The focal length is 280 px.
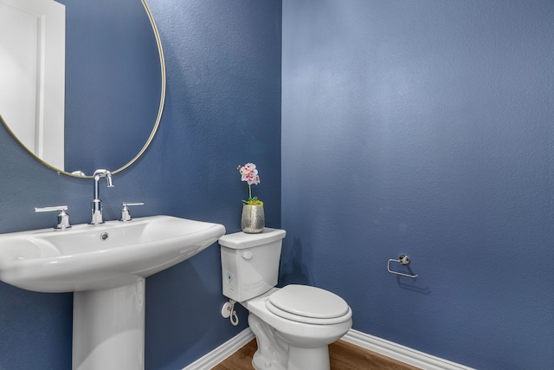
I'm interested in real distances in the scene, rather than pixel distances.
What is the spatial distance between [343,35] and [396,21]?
328 millimetres

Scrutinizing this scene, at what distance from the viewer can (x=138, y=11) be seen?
1.21 m

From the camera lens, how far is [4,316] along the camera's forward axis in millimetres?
864

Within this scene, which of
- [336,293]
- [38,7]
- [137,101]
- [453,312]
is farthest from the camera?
[336,293]

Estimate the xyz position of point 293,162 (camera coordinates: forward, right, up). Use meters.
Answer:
(2.04, 0.12, 0.17)

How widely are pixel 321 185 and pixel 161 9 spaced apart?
1.33 meters

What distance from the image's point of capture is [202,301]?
4.85ft

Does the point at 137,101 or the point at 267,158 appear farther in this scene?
the point at 267,158

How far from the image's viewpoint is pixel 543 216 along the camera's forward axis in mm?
1249

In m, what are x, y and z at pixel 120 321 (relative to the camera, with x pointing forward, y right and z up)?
(0.90, -0.51, -0.45)

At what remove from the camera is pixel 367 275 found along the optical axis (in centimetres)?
172

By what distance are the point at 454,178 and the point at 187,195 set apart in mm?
1397

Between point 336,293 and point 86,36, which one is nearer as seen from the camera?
point 86,36

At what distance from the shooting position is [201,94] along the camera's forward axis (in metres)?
1.49

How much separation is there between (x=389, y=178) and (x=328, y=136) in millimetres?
488

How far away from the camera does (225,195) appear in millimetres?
1625

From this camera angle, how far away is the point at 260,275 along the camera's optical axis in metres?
1.56

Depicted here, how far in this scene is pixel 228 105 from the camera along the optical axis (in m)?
1.64

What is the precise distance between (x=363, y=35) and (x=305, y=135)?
28.4 inches

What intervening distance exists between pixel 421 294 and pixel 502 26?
56.0 inches

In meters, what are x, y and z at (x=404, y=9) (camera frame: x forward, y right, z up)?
(1.60, 0.74, 1.02)

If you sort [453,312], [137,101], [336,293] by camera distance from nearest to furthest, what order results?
[137,101] < [453,312] < [336,293]

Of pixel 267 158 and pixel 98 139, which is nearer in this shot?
pixel 98 139
